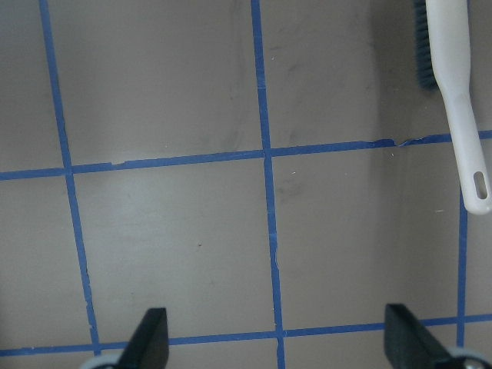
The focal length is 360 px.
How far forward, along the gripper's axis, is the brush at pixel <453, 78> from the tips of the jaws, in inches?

8.6 inches

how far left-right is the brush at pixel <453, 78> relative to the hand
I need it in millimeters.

199 millimeters right

